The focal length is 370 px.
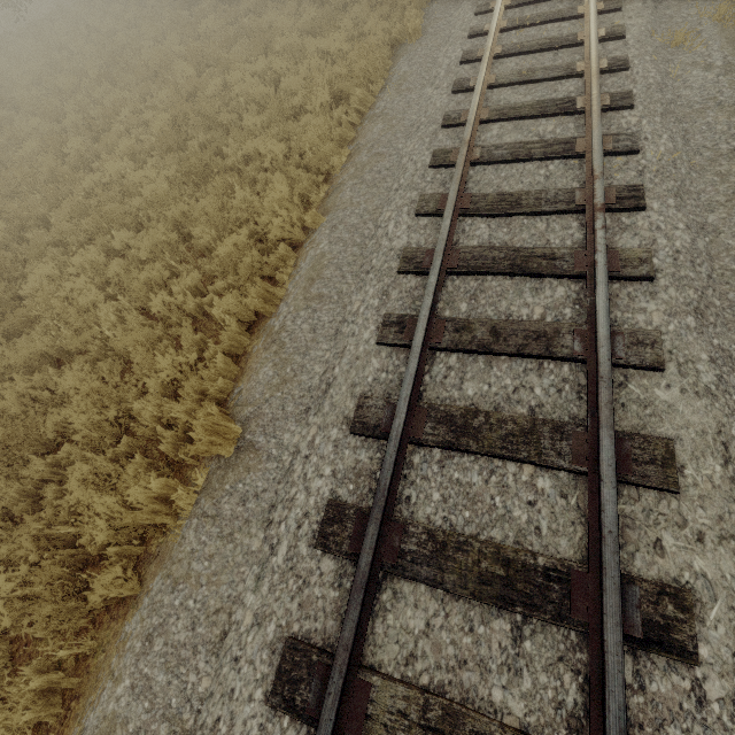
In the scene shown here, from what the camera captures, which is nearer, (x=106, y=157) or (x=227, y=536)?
(x=227, y=536)

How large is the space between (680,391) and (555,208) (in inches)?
93.2

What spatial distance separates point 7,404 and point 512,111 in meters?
8.14

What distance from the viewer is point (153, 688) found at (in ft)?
9.46

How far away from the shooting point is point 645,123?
15.1 ft

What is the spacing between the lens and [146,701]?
9.36ft

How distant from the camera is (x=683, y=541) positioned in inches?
96.4

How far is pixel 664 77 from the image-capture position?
511 centimetres

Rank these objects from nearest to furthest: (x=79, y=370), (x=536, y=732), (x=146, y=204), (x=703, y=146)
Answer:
1. (x=536, y=732)
2. (x=703, y=146)
3. (x=79, y=370)
4. (x=146, y=204)

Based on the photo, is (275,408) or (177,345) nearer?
(275,408)

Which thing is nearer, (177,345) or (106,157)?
(177,345)

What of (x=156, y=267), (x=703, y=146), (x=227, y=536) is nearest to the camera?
(x=227, y=536)

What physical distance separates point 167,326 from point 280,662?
5.00 metres

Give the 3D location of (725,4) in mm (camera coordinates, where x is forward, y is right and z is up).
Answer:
(5984, 5825, 5919)

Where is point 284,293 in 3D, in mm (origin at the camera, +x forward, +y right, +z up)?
(5020, -1137, 1012)

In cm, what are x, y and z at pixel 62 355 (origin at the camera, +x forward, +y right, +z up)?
(596, -495, 20)

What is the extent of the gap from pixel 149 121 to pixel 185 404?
9415mm

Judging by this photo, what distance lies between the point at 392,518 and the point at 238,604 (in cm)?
149

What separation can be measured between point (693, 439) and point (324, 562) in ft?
9.67

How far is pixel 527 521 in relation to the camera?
8.93ft

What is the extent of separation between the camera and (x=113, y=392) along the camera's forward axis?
502 cm

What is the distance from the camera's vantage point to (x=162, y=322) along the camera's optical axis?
5.97 meters

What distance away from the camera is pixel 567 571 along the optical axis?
247 centimetres
